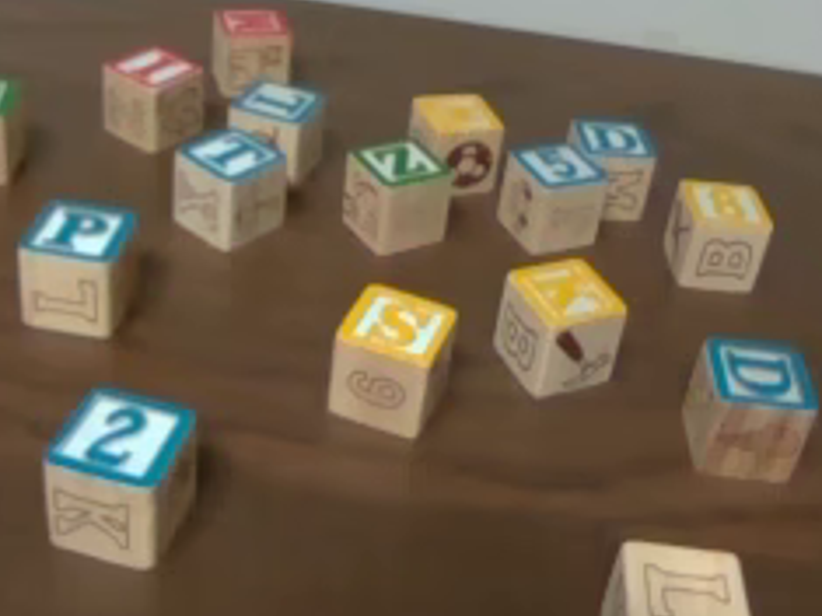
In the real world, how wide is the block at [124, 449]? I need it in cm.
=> The true width of the block at [124, 449] is 3.9 centimetres.
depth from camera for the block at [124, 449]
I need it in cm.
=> The block at [124, 449] is at a depth of 28.3 centimetres.
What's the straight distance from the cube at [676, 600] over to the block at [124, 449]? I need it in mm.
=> The cube at [676, 600] and the block at [124, 449] sit about 139 millimetres from each other.
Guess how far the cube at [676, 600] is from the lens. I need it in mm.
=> Seen from the camera, the cube at [676, 600] lies at a depth of 267 millimetres.
